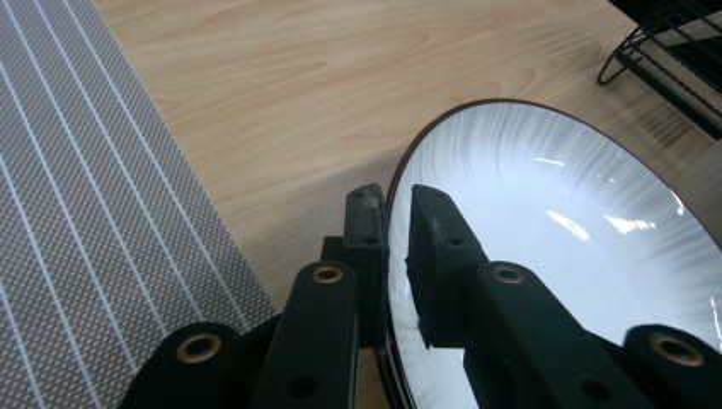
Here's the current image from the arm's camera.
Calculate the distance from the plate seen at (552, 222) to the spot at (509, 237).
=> about 1.1 inches
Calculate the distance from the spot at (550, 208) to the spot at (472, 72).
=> about 5.0 inches
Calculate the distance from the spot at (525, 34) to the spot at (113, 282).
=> about 13.9 inches
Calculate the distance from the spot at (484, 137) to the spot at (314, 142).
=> about 3.5 inches
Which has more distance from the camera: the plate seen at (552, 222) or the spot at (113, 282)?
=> the plate seen at (552, 222)
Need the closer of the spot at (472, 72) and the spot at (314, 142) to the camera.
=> the spot at (314, 142)
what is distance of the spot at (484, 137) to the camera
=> about 7.4 inches
